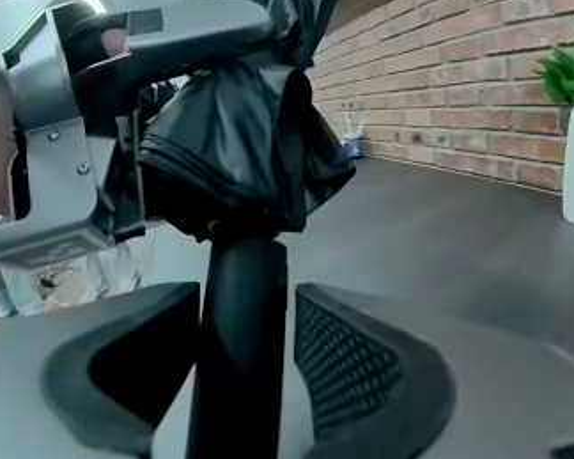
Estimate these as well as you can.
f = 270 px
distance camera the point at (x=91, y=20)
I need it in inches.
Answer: Depth: 3.2 in.
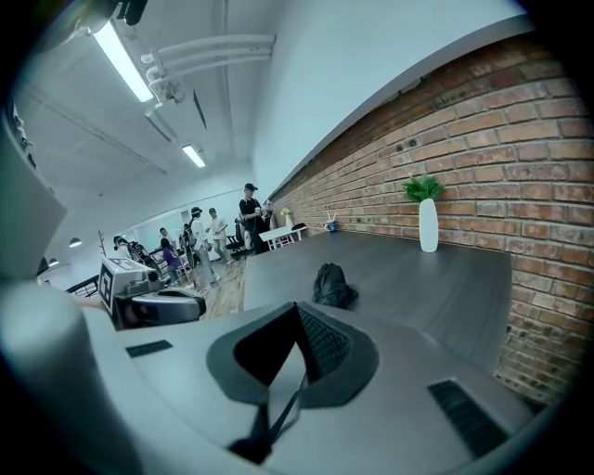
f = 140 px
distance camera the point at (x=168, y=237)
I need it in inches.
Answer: Depth: 114.3 in.
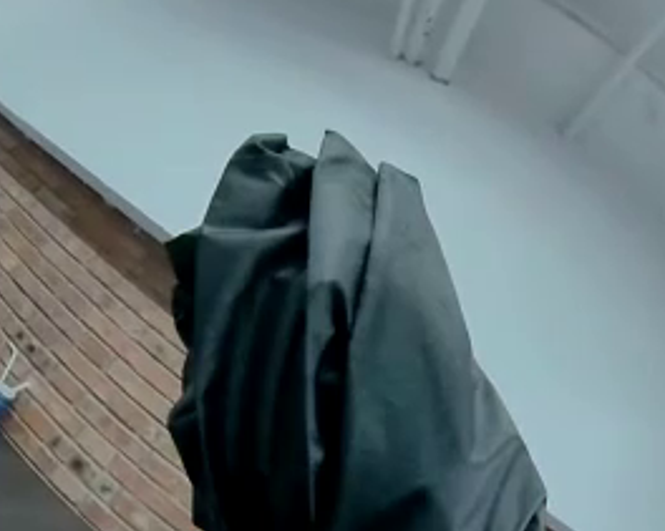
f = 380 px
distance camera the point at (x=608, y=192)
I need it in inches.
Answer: Depth: 61.5 in.
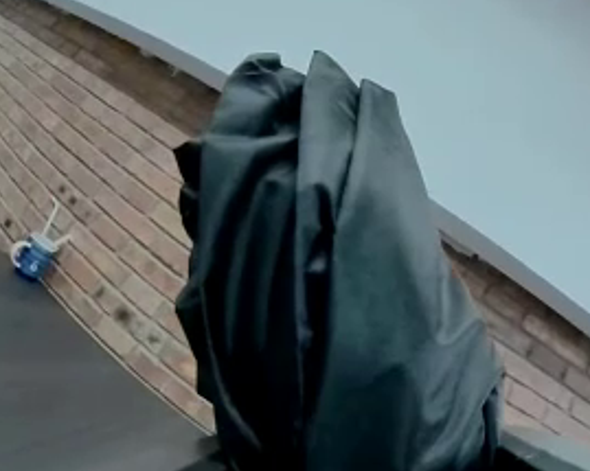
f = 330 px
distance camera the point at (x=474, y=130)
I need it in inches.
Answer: Depth: 27.5 in.
